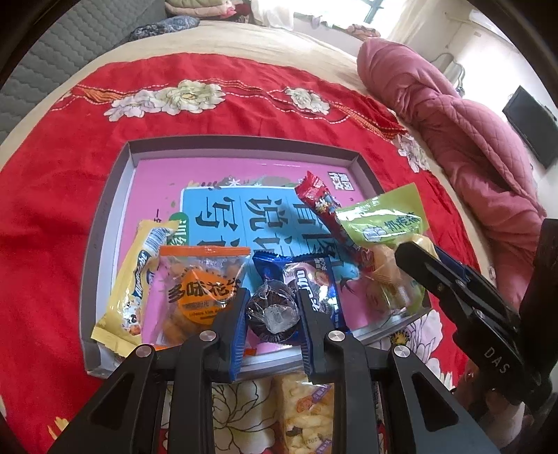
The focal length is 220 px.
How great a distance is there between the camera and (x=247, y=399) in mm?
127

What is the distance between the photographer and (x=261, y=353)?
14.6cm

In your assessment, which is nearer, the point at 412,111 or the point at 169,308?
the point at 169,308

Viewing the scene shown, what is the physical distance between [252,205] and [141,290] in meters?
0.13

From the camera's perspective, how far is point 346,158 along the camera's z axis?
27.7cm

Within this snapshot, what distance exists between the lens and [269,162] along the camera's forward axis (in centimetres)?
25.1

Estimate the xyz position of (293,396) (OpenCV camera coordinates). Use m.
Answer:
(0.013, 0.106, 0.117)

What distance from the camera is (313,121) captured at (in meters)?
0.32

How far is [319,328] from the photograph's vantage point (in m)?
0.09

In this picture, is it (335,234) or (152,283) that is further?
(335,234)

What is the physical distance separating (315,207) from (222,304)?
10.8 cm

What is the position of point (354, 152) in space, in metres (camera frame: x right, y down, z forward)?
(0.112, -0.120, 0.268)

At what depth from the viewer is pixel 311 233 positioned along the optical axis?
21.4 centimetres

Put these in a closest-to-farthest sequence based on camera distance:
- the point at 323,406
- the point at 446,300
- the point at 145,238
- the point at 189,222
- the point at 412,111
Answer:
the point at 446,300
the point at 323,406
the point at 145,238
the point at 189,222
the point at 412,111

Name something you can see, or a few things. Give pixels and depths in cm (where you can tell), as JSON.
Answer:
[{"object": "pink quilt", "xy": [453, 122]}, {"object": "blue cookie packet", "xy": [319, 286], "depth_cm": 15.9}, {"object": "red stick packet", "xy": [321, 199], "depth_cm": 17.9}, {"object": "shallow grey tray", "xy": [241, 145], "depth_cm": 23.0}, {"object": "orange peanut packet", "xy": [201, 286], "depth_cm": 12.7}, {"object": "yellow packet", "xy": [134, 279], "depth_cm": 11.7}]

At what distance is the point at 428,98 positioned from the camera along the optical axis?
0.44m

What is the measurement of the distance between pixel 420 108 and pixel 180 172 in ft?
2.35

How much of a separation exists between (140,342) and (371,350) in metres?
0.13
